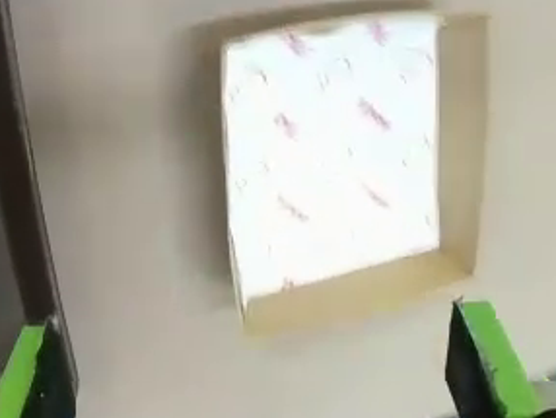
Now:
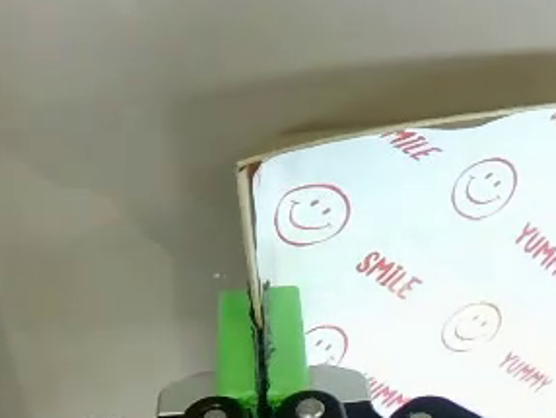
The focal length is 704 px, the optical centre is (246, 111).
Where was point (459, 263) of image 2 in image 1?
[333, 117]
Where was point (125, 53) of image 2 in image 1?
[151, 12]
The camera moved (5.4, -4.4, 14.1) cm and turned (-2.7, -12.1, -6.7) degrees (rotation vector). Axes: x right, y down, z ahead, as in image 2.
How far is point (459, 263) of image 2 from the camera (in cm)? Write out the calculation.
Match in image 1: (333, 117)
Lens distortion: too large to triangulate
Estimated depth ≈ 17.8 cm
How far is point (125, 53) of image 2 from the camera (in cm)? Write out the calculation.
Match in image 1: (151, 12)
Lens distortion: small
Without the rotation = (151, 12) rotated by (2.7, 12.1, 6.7) degrees = (314, -23)
Parallax in x = 314 - 125 = 189 px
Pixels from centre = 314 - 246 = 68 px
Depth = (focal length × move right - pixels from centre × move ahead) / parallax = (704 × 5.4 - 68 × 14.1) / 189 = (3801.6 - 958.8) / 189 = 2842.8 / 189 = 15.0 cm
